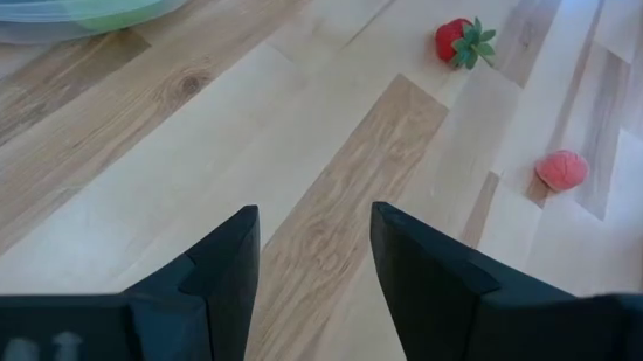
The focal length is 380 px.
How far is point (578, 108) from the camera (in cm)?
31.7
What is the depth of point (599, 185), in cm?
28.0
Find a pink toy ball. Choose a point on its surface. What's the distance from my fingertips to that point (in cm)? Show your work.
Where the fingertips would meet: at (313, 220), depth: about 11.0 cm
Pink toy ball: at (561, 168), depth: about 25.5 cm
Forward = object depth - fingertip depth = 25.5 - 11.0 = 14.5 cm
Right of the fingertips: about 18.3 cm
Down from the fingertips: about -0.9 cm
Straight-line distance = sqrt(forward^2 + right^2 + down^2) = sqrt(14.5^2 + 18.3^2 + (-0.9)^2) = 23.4 cm
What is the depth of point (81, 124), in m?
0.200
